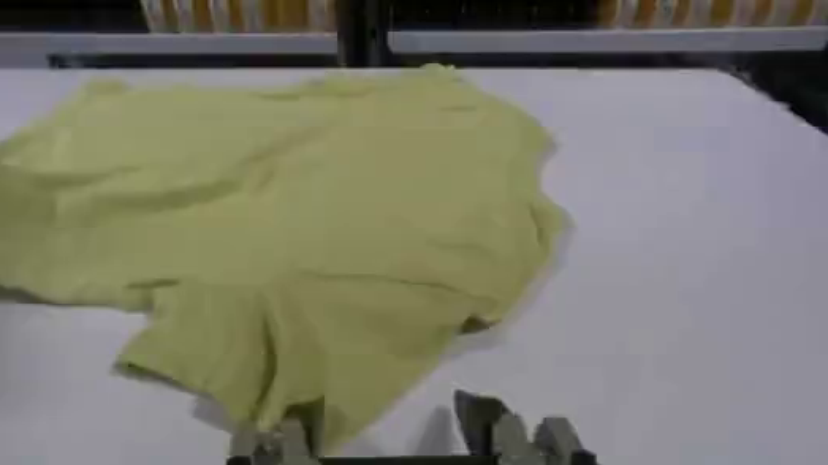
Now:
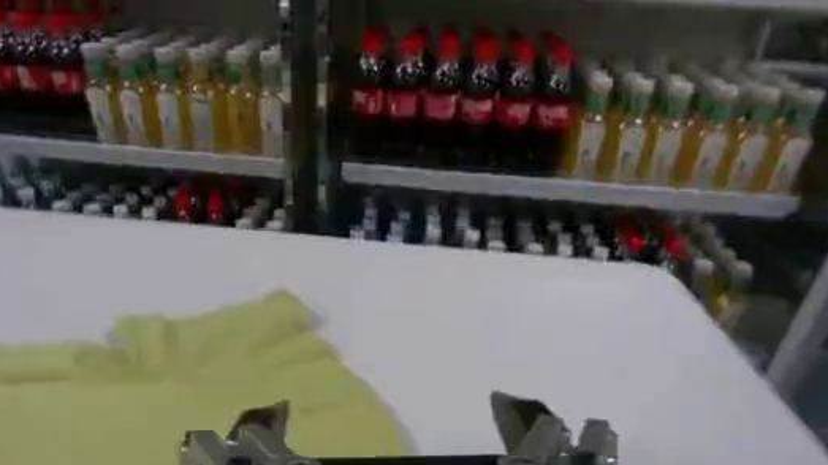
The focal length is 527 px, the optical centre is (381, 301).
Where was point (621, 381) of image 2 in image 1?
[697, 139]
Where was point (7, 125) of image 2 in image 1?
[59, 23]
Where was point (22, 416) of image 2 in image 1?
[234, 179]
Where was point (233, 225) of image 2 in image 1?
hidden
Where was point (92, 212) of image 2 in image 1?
hidden
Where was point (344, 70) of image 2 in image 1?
out of view
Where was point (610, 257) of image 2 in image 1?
hidden
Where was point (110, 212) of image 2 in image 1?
hidden
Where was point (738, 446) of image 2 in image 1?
[800, 168]
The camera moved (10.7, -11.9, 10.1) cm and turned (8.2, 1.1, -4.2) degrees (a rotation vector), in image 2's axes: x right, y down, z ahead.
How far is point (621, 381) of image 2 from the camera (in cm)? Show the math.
Same point in image 1: (697, 139)
Lens distortion: small
Corrected for the turn = (697, 139) rotated by (-8.2, -1.1, 4.2) degrees = (682, 242)
Shift in y = 242 - 381 = -139 px
Pixels from centre = 242 - 301 = -59 px
Depth = (focal length * move down - pixels from centre * move ahead) / shift = (527 * (-11.9) - (-59) * 10.1) / (-139) = (-6271.3 - (-595.9)) / (-139) = -5675.4 / (-139) = 40.8 cm
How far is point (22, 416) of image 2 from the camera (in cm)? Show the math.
Same point in image 1: (234, 179)
Lens distortion: small
Corrected for the turn = (234, 179) rotated by (-8.2, -1.1, 4.2) degrees = (233, 245)
Shift in x = 233 - 22 = 211 px
Pixels from centre = 233 - 381 = -148 px
Depth = (focal length * move right - pixels from centre * move ahead) / shift = (527 * 10.7 - (-148) * 10.1) / 211 = (5638.9 - (-1494.8)) / 211 = 7133.7 / 211 = 33.8 cm
